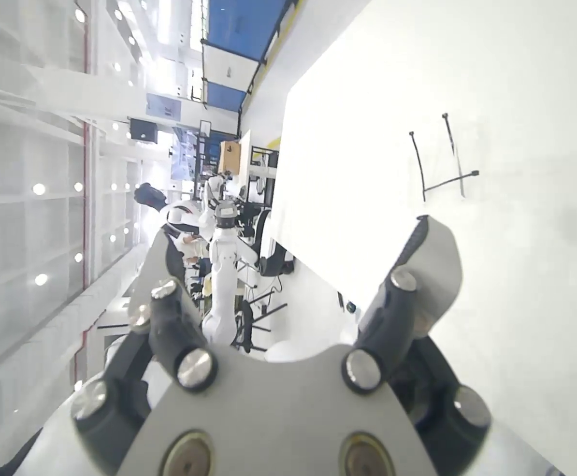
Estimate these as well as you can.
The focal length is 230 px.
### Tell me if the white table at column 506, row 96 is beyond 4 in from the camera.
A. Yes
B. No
A.

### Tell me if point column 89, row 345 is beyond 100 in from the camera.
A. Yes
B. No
A.

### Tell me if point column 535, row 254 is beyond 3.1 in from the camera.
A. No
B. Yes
B.

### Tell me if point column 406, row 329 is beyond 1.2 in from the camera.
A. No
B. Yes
B.

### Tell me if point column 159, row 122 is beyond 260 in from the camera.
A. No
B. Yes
A.

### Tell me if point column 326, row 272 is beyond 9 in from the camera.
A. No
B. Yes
B.

